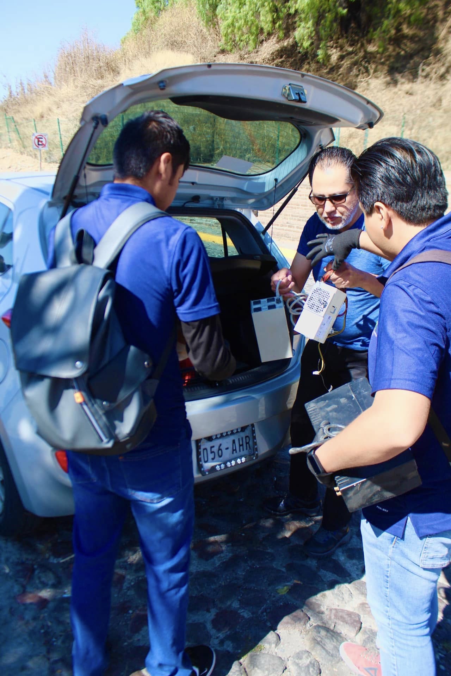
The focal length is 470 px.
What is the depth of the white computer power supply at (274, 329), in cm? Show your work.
Edges: (265, 298), (277, 360)
True span ≈ 33.6 cm
Span in pixels = √((277 − 265)² + (360 − 298)²) = 63 px
Distance from the camera = focal length × true span / span in pixels = 470 × 33.6 / 63 = 250.7 cm
